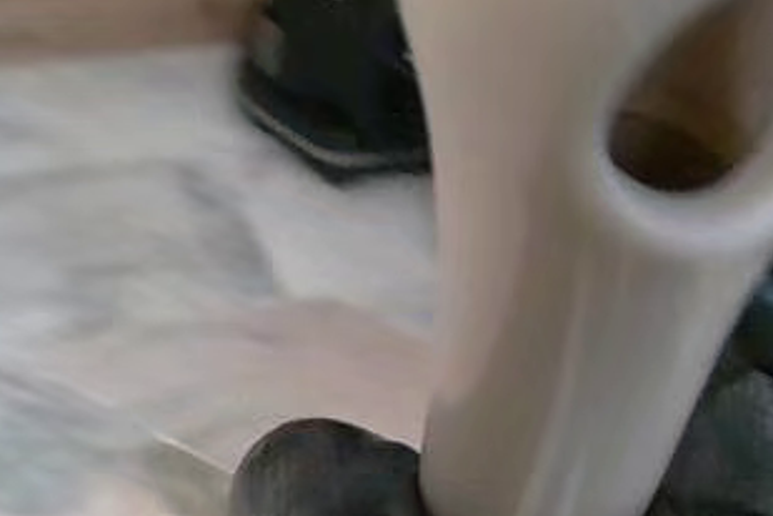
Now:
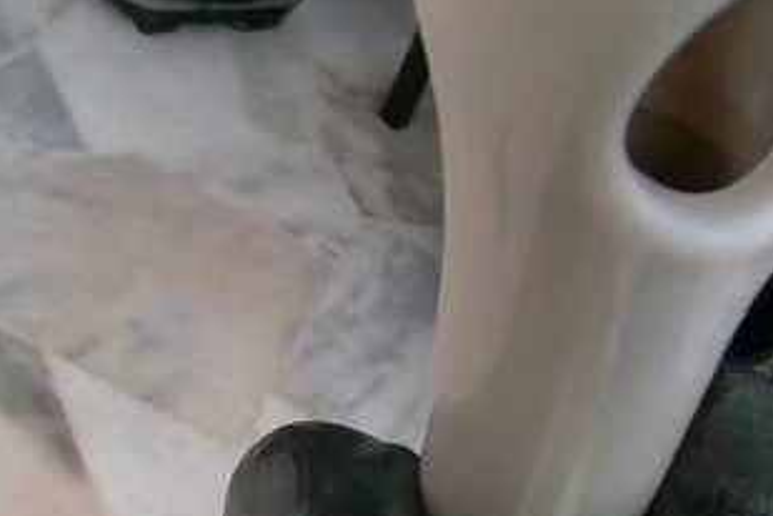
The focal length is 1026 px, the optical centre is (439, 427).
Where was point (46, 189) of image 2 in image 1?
[251, 333]
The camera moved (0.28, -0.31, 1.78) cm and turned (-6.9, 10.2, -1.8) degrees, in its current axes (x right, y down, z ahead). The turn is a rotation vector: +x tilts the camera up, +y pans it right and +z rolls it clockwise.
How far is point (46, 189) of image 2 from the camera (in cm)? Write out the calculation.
Same point in image 1: (251, 333)
Lens distortion: small
With the camera's turn undone = (251, 333) rotated by (6.9, -10.2, 1.8) degrees = (53, 189)
Parallax in x = 53 - 46 = 7 px, too small to triangulate
Depth by eye ≈ 112.8 cm
